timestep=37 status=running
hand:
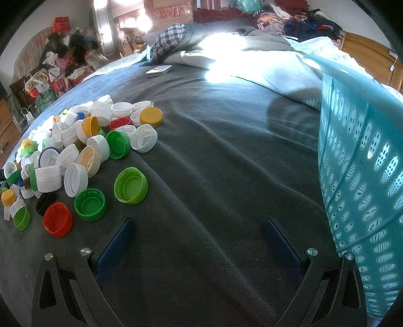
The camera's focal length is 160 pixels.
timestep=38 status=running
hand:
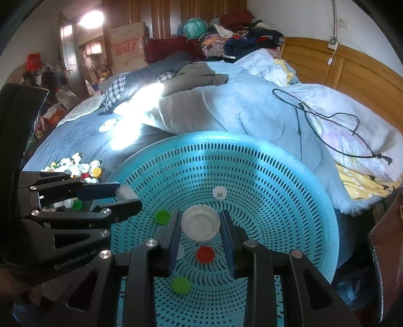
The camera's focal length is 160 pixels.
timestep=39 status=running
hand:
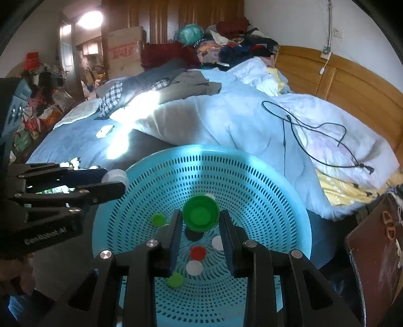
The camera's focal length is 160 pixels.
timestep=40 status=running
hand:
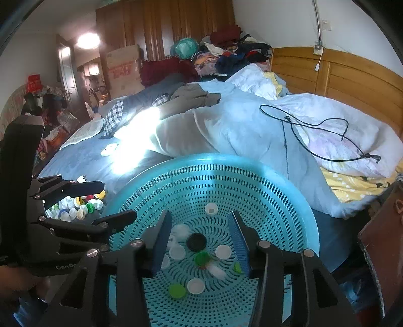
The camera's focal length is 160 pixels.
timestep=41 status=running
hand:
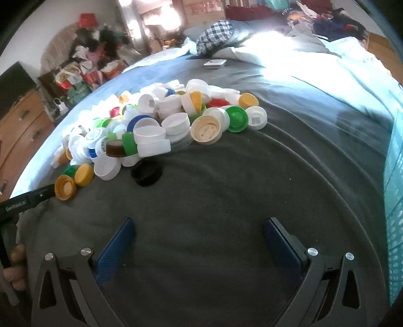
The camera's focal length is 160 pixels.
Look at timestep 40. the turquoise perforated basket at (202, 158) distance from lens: 0.347 m
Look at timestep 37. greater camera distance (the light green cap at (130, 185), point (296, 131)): Point (296, 131)
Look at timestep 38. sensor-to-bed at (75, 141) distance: 0.559 m
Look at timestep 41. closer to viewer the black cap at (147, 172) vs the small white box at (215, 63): The black cap
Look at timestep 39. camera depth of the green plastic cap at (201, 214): 0.116 m
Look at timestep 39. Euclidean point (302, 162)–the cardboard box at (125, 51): 1.902 m
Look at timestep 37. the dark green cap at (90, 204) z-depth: 0.110 m
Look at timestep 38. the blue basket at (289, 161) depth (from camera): 0.240 m
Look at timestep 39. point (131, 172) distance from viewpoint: 0.295 m
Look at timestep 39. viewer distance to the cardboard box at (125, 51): 1.171 m
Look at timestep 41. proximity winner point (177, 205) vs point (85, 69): Point (177, 205)
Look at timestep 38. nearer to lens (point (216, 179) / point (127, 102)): Point (216, 179)
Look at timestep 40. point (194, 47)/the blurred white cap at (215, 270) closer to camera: The blurred white cap at (215, 270)
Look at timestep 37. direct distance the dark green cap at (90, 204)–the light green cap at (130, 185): 0.043 m
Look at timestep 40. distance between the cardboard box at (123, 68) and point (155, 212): 1.803 m
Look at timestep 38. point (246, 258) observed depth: 0.070 m
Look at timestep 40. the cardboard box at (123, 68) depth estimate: 1.331 m
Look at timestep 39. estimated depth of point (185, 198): 0.374 m
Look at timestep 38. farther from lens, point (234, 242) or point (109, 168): Point (109, 168)
